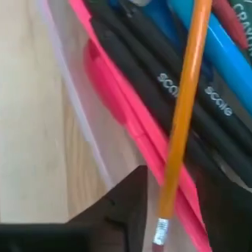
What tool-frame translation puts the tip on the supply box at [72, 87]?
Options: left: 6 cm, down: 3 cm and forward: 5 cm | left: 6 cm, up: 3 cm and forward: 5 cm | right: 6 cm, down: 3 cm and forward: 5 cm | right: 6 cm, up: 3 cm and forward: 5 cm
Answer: left: 6 cm, up: 3 cm and forward: 5 cm
